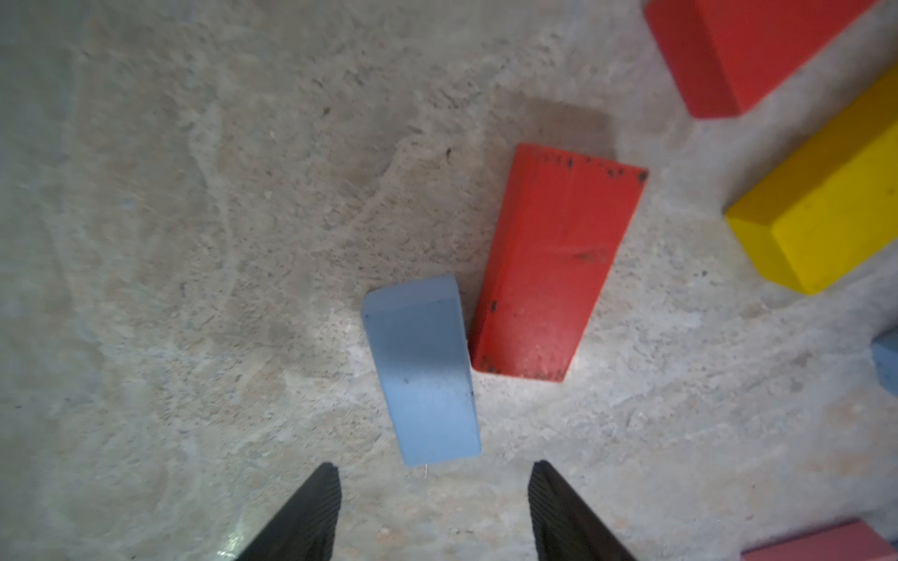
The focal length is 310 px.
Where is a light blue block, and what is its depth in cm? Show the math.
Pixel: (422, 374)
Edge pixels: (379, 379), (470, 364)
Apparent span = √((470 - 379)² + (379 - 364)²) = 92 px
Real span ≈ 2.7 cm
Depth = focal length · real span / apparent span = 310 · 2.7 / 92 = 9.1 cm
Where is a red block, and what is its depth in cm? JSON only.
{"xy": [549, 262], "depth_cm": 8.1}
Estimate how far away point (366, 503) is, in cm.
14.0
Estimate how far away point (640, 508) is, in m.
0.149
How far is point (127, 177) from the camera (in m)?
0.082
